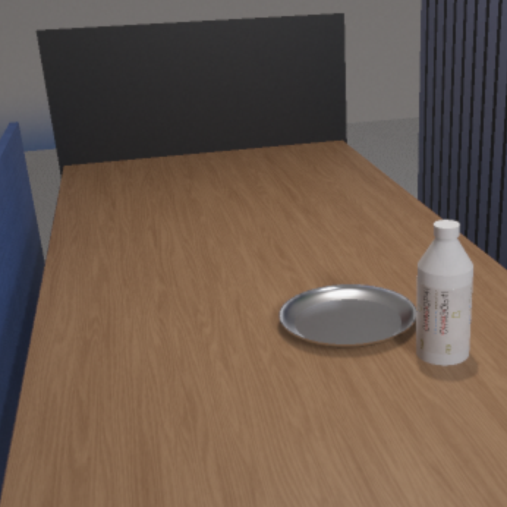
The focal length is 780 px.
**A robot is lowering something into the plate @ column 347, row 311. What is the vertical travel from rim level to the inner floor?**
Approx. 1.4 cm

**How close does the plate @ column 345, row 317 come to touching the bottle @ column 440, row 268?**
Approx. 2.1 cm

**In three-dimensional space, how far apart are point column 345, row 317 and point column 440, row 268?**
Approx. 21.1 cm

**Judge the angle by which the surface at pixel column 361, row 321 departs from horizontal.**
Approx. 0 deg

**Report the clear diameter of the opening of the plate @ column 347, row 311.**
Approx. 18.4 cm

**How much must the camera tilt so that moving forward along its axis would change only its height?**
Approx. 69 deg

